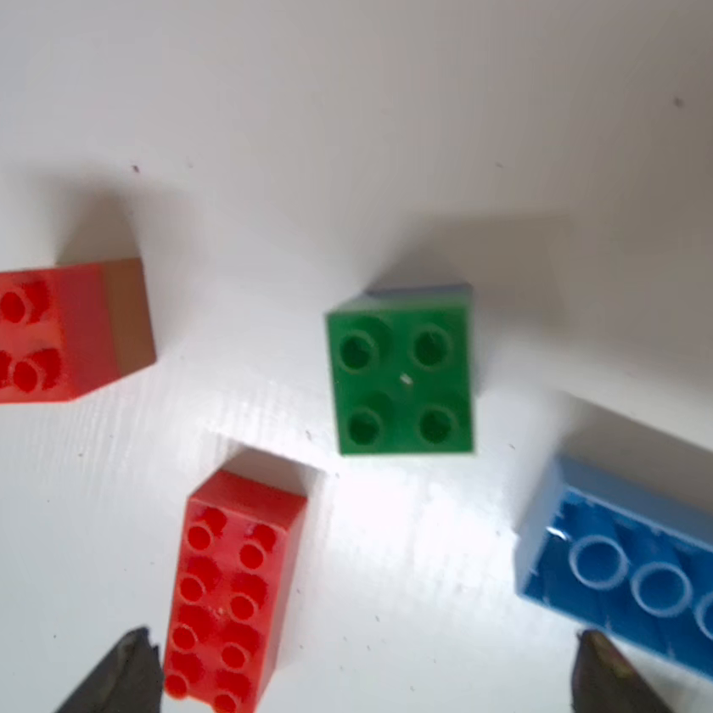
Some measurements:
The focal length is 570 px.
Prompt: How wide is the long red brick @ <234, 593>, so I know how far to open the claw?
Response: around 3.3 cm

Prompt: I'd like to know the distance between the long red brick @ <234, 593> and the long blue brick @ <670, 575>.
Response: around 11.3 cm

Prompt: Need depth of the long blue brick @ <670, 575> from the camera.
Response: around 13.9 cm

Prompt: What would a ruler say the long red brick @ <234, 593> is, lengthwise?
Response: around 6.5 cm

